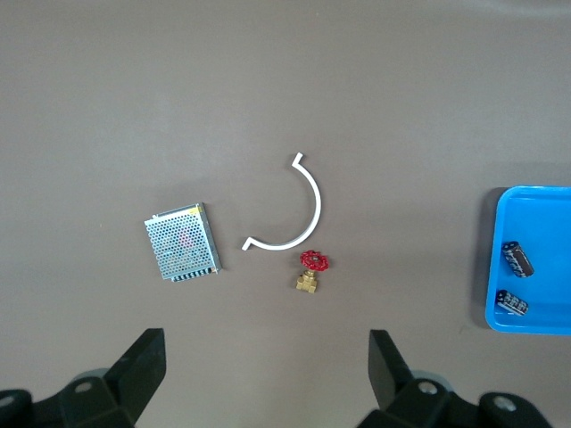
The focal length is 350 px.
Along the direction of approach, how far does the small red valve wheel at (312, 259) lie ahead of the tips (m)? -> 0.443
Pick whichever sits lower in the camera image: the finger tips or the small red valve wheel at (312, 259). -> the finger tips
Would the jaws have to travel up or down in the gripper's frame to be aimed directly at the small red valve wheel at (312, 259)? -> down
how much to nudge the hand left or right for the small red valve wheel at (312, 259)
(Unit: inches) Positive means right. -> +2.1
